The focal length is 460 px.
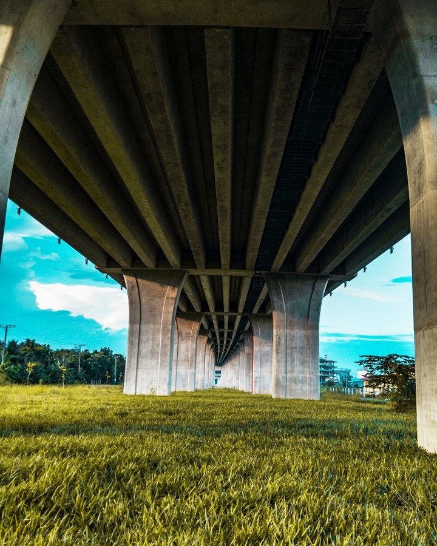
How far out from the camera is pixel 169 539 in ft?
7.71

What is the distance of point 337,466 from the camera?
14.6 feet

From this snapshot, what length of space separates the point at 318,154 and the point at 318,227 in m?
7.46

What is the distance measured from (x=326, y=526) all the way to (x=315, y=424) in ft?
21.1

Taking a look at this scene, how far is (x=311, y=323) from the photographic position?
2812 cm

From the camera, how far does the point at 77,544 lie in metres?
2.33

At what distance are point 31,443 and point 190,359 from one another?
40.8 meters

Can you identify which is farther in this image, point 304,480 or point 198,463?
point 198,463

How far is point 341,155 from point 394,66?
787 cm

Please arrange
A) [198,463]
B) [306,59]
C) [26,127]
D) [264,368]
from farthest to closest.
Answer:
[264,368]
[26,127]
[306,59]
[198,463]

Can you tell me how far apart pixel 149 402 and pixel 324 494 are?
13.8 metres

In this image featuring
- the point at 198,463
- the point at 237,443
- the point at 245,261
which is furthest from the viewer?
the point at 245,261

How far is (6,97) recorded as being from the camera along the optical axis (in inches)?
233

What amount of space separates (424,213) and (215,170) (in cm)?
827

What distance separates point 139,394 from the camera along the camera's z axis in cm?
2664

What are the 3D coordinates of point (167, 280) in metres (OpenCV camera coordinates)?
(-3.11, 0.46, 27.62)

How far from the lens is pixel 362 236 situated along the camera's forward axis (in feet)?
64.5

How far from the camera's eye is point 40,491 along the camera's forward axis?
10.4ft

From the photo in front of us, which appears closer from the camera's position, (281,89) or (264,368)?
(281,89)

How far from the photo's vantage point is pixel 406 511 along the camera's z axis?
3.09 m

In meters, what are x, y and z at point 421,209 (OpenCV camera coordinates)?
(2.81, -0.88, 6.31)

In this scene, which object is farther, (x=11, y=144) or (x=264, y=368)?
(x=264, y=368)

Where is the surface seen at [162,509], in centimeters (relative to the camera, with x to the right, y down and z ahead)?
(-35, 150, 289)
